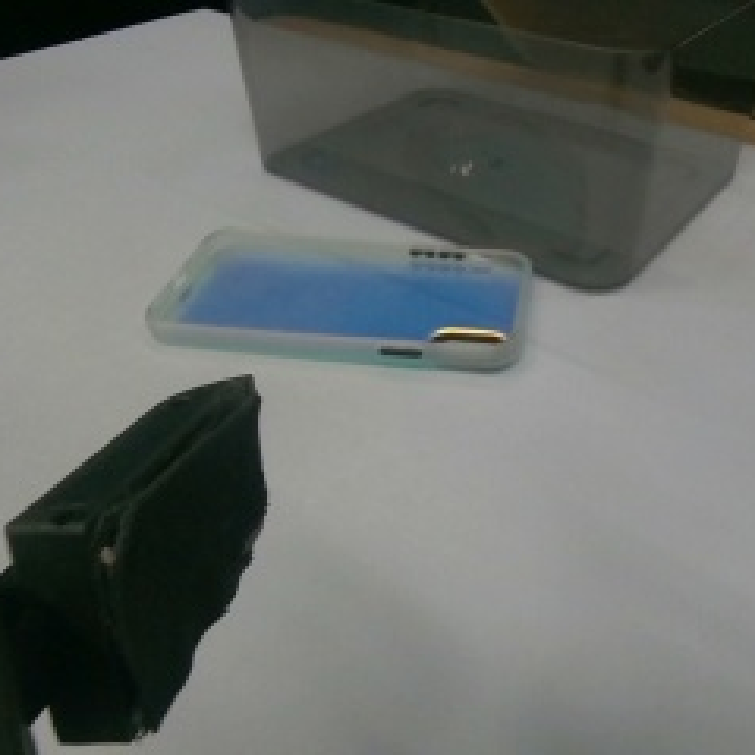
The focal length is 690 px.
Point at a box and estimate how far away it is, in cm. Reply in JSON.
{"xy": [482, 130], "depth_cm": 27.6}
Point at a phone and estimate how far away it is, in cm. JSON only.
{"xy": [419, 306], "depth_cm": 28.3}
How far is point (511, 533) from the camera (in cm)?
20.0
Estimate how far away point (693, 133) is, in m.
0.287
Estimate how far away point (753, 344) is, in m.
0.268
